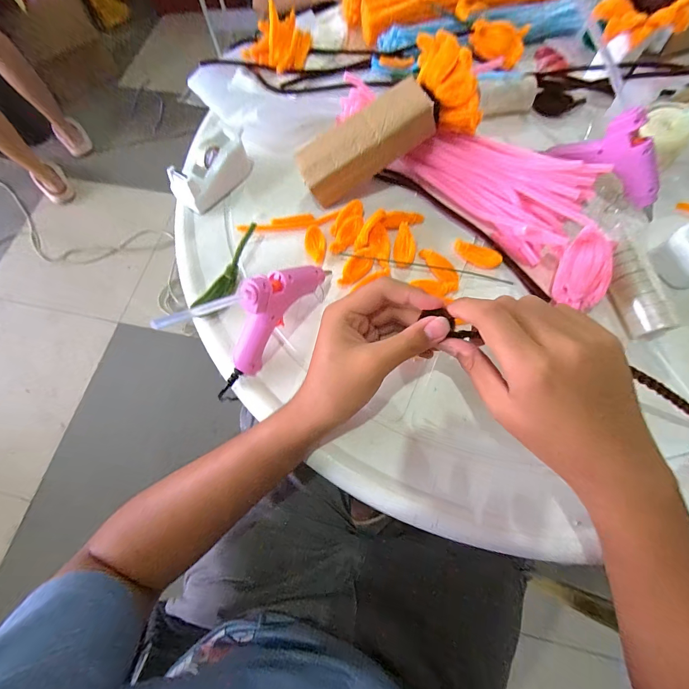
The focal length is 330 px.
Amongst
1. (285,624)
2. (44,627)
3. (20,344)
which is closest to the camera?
(44,627)

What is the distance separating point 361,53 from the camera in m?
0.508

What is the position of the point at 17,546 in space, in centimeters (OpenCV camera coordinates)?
(-94.3, 58.3, 94.2)

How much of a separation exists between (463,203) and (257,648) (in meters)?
0.512

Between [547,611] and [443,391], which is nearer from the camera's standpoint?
[443,391]

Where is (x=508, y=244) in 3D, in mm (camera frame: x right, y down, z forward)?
(189, -115, 376)

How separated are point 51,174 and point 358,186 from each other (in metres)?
1.595

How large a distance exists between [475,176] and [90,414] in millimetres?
1230

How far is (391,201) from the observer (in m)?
0.415

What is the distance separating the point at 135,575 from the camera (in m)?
0.280

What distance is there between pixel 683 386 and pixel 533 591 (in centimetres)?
77.6

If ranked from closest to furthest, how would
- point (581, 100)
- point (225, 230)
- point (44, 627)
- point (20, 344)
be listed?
point (44, 627) < point (225, 230) < point (581, 100) < point (20, 344)

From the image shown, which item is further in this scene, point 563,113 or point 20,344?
point 20,344

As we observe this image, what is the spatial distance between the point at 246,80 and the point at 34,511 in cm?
127.6

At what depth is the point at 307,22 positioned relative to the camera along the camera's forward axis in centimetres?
53.4

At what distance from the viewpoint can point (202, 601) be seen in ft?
1.223

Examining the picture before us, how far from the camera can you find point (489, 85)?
1.398 ft

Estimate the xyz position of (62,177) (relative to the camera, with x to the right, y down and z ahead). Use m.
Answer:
(-1.157, -0.687, 1.343)

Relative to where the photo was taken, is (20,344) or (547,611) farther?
(20,344)

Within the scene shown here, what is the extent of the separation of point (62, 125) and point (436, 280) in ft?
5.885

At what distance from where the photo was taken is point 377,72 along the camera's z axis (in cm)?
47.5

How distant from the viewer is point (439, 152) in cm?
38.8

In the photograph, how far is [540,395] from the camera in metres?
0.195
